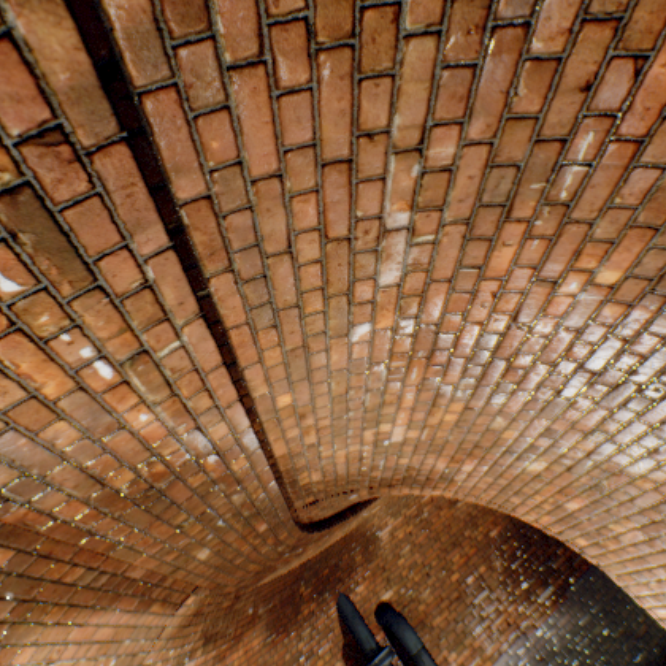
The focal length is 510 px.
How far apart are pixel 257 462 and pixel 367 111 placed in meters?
1.95

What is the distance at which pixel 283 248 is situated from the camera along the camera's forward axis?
1.50 meters

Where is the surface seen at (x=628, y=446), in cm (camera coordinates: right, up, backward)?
(154, -57, -280)

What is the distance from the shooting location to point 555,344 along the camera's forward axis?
221 centimetres

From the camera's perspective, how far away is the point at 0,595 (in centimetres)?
201

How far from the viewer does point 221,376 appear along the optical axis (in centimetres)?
175

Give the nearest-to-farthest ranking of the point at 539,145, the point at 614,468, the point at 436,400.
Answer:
1. the point at 539,145
2. the point at 436,400
3. the point at 614,468

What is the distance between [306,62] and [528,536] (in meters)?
9.24

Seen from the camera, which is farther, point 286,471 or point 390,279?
point 286,471

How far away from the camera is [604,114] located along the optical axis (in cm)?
122

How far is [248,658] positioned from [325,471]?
3756 millimetres

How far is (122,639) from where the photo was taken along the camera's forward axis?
3427 mm

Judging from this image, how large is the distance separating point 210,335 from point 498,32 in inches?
42.6

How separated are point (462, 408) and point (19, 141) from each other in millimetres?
2597

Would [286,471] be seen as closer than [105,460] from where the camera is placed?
No

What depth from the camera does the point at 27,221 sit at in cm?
88

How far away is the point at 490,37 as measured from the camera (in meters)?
1.03

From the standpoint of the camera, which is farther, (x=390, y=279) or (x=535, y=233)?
(x=390, y=279)

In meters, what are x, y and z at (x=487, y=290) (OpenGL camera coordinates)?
(0.57, 0.16, -1.90)

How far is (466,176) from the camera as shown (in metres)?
1.39

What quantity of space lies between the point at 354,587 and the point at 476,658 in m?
2.15

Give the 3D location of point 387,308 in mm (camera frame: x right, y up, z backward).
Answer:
(207, 103, -1963)

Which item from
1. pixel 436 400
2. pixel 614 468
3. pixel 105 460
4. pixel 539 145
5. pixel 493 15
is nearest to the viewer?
pixel 493 15
